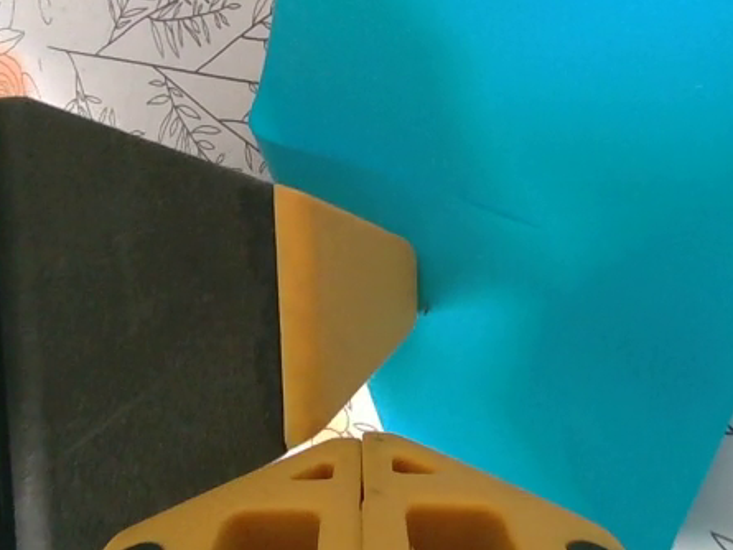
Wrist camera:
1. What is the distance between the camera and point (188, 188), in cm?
8.0cm
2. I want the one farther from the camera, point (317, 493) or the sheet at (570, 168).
the sheet at (570, 168)
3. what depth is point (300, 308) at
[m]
0.086m
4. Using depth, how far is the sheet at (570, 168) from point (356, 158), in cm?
4.2cm
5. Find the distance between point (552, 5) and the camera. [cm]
10.1cm
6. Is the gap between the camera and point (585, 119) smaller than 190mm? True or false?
true
